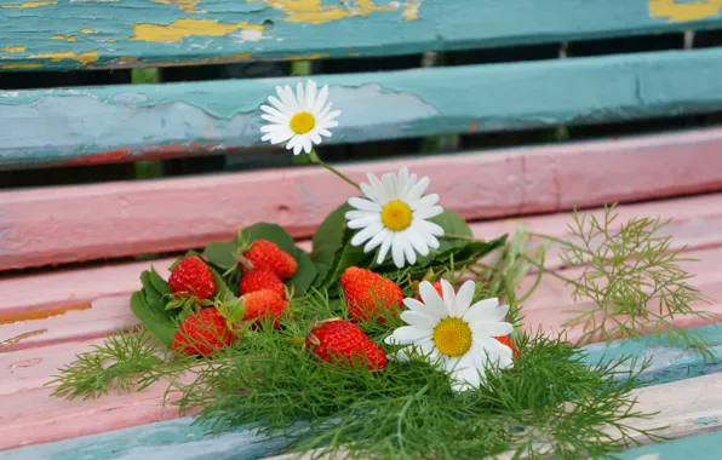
Query: Give me a length estimate for the red strawberry seen at (344,345). (in cm) Return JSON.
Result: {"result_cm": 2.9}
Query: Which is farther away in this picture, the green strawberry leaf seen at (328,243) or the red strawberry seen at (344,345)? Return JSON.
Result: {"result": "green strawberry leaf"}
Query: Let me check the distance from the dill sprig seen at (628,279) to the green strawberry leaf seen at (328,243). (in cm) Return JSON.
Result: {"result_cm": 13.4}
Query: What's the grasp width for the dill sprig seen at (628,279)? (in cm) Return JSON.
Result: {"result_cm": 6.6}
Query: How far is the red strawberry seen at (344,345) from the white daisy flower seen at (454,333)? (in cm) Return JSON.
Result: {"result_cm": 4.2}
Query: the white daisy flower seen at (454,333) how wide
(in cm) Return JSON.
Result: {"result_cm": 4.3}
